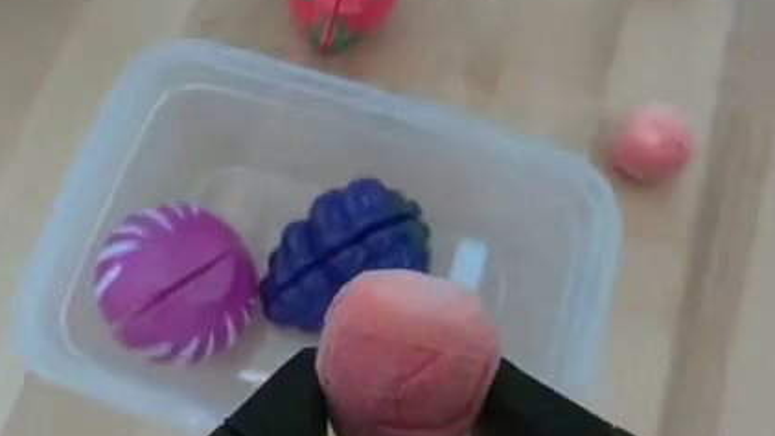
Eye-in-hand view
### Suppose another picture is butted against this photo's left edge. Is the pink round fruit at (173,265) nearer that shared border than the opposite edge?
Yes

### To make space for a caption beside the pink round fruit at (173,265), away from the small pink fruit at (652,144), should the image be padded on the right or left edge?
Left

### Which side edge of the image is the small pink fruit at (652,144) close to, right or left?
Right

